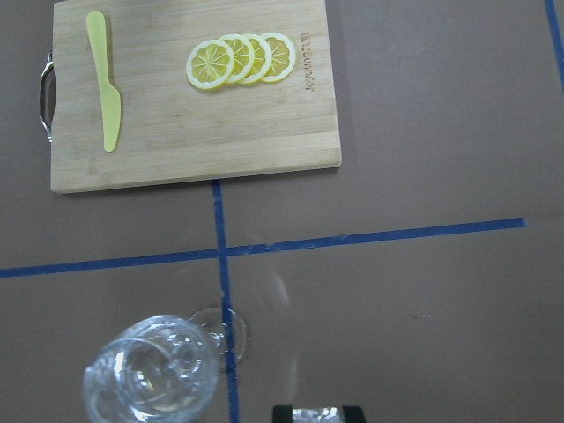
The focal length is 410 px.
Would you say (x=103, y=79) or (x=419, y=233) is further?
(x=103, y=79)

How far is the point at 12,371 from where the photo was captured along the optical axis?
0.453 m

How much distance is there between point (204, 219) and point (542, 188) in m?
0.366

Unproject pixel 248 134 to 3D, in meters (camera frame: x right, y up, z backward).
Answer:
(-0.039, 0.084, -0.453)

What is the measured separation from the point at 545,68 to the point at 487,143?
0.356 ft

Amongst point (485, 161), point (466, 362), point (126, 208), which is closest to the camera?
point (466, 362)

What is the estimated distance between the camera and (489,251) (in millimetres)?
426

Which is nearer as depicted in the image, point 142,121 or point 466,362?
point 466,362

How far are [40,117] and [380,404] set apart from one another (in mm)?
508

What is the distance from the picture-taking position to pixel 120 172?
0.460 metres

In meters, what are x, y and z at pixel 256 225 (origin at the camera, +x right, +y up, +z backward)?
(-0.030, -0.017, -0.453)

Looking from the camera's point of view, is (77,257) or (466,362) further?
(77,257)

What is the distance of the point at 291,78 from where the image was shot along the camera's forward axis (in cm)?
45.8

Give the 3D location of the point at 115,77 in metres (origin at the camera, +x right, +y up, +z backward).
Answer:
(-0.196, 0.156, -0.477)

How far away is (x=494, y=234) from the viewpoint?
16.85 inches

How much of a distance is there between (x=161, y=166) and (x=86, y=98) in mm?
127

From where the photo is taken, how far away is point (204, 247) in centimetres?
45.5

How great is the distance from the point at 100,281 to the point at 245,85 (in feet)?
0.904

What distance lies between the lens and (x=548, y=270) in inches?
16.44

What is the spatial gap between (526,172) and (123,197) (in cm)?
44.7

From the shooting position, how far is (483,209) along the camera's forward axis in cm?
43.3

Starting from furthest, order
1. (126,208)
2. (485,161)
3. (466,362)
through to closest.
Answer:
(126,208) > (485,161) > (466,362)

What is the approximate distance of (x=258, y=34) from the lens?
469 mm
